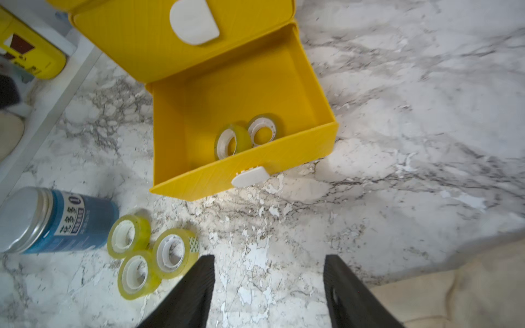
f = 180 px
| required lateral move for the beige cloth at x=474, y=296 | Right. |
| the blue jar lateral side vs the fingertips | Left. |
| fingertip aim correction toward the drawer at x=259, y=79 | Left 8 mm; up 70 mm. |
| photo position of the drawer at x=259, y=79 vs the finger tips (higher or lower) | Higher. |
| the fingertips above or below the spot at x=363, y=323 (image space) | Above. |
